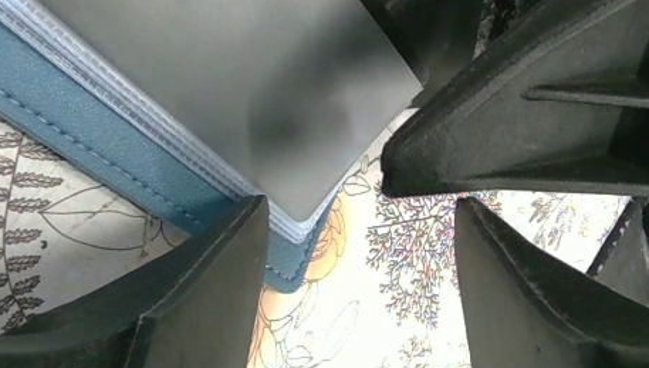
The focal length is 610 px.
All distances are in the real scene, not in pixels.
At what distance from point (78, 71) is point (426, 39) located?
89 mm

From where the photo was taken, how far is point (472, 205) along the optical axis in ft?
0.431

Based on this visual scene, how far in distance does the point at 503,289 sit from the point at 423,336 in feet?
0.405

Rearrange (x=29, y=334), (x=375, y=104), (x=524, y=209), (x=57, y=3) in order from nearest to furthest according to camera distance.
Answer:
(x=29, y=334) → (x=57, y=3) → (x=375, y=104) → (x=524, y=209)

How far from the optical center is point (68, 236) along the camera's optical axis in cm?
12.6

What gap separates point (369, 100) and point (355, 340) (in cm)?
7.3

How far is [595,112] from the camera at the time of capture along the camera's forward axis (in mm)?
143

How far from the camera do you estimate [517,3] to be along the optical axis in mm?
169

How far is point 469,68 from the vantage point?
125 mm

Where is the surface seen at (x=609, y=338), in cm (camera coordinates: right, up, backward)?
(3.1, -1.7, -6.5)

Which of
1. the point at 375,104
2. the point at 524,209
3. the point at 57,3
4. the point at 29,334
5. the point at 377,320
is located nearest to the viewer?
the point at 29,334

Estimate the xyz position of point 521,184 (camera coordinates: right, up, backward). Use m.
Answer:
(0.045, 0.000, -0.137)

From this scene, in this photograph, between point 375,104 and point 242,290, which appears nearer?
point 242,290

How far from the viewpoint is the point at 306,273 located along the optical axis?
173 millimetres

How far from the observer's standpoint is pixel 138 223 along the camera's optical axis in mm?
137

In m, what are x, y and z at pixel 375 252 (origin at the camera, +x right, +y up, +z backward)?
(0.017, -0.021, -0.194)

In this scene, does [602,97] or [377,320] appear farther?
[377,320]

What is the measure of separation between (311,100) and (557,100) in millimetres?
59

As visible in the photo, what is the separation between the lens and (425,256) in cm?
21.2

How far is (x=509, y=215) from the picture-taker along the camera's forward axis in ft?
0.835

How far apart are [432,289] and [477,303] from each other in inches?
4.10

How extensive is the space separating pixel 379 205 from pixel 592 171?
71 mm

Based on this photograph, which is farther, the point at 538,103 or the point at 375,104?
the point at 375,104
